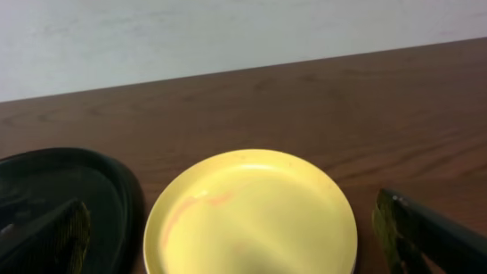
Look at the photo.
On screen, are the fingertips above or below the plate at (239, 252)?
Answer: Above
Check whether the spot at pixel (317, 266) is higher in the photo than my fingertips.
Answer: No
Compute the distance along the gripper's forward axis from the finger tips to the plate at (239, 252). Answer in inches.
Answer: 4.5 in
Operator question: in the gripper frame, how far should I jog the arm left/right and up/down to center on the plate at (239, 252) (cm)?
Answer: Right by 1.4 cm / down by 15.3 cm
